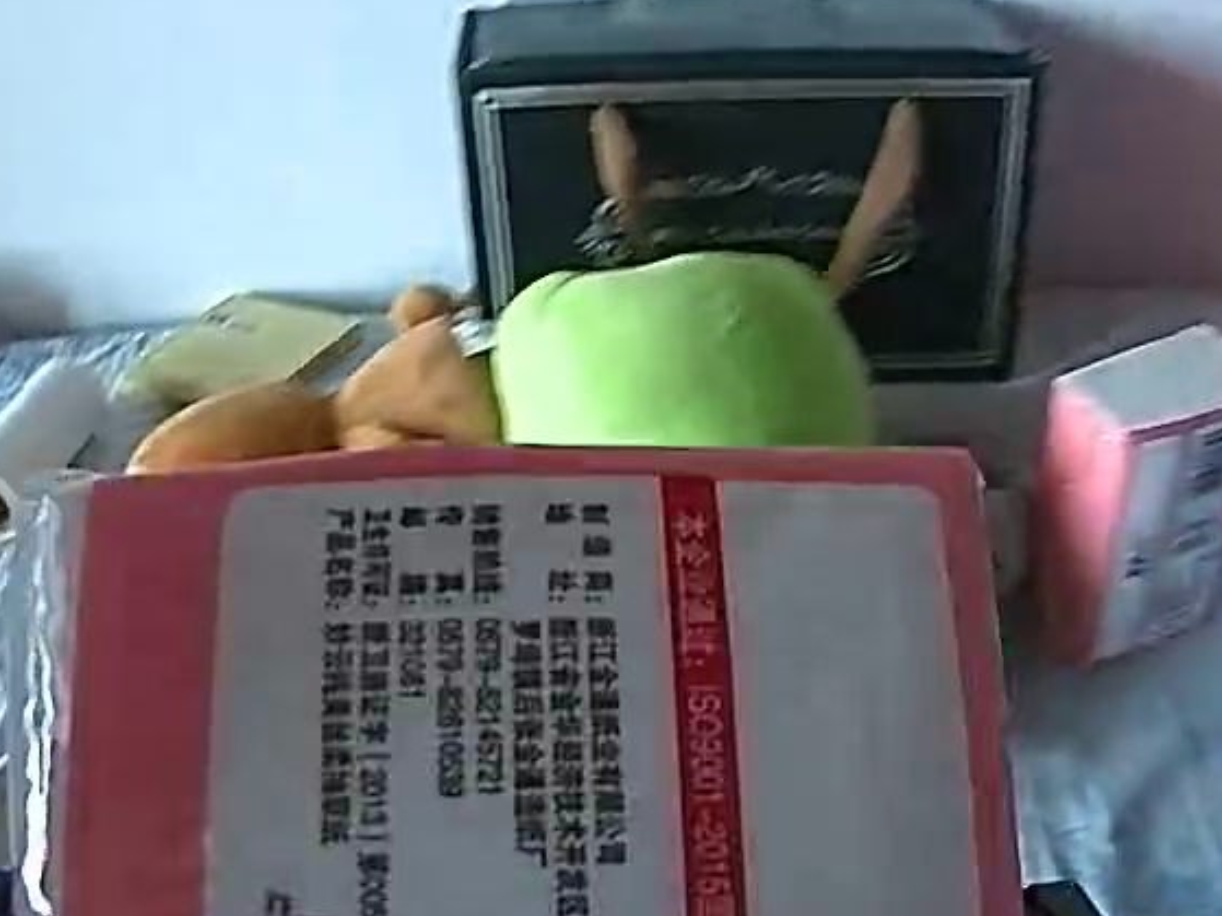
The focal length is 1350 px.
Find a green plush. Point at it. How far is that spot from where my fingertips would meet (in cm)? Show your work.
Where the fingertips would meet: at (522, 897), depth ~ 12.9 cm
Green plush: at (702, 344), depth ~ 45.1 cm
Ahead = object depth - fingertip depth = 45.1 - 12.9 = 32.2 cm
Right of the fingertips ~ 6.4 cm
Down from the fingertips ~ -9.8 cm
Distance = sqrt(ahead**2 + right**2 + down**2) = sqrt(32.2**2 + 6.4**2 + (-9.8)**2) = 34.3 cm
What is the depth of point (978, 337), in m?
0.660
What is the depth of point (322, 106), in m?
0.734
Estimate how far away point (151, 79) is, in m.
0.724
